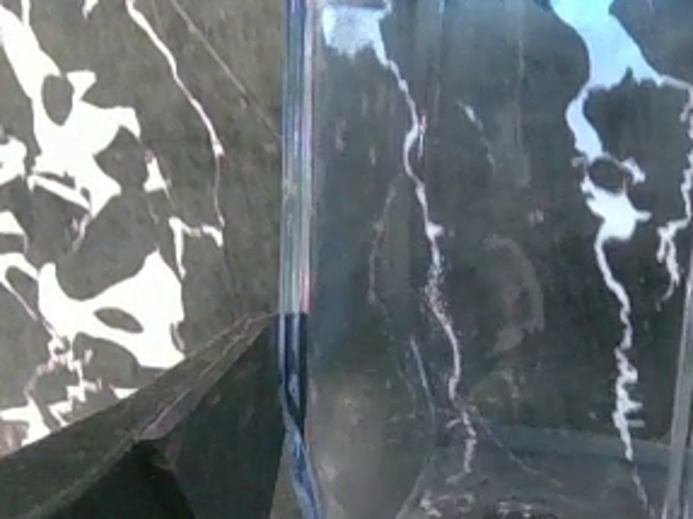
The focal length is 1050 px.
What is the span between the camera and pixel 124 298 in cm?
20.9

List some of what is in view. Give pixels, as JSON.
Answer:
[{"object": "blue wine bottle", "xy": [537, 51]}]

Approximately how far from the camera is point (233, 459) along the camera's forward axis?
12.3 cm

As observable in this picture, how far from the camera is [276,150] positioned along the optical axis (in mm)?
197

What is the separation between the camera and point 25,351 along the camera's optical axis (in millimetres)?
215

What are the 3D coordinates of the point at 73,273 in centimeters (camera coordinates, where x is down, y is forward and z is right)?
(0.2, 21.0, -5.0)

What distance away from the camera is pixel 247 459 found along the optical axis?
129 mm

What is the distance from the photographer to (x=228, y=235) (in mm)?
202

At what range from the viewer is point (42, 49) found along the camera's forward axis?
20.1 cm

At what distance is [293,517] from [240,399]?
0.308ft

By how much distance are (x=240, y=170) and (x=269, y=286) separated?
2.2 centimetres

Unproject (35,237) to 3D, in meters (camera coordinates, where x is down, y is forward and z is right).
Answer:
(-0.004, 0.210, -0.057)

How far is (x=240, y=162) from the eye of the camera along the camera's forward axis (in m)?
0.20

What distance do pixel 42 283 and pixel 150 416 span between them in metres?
0.11
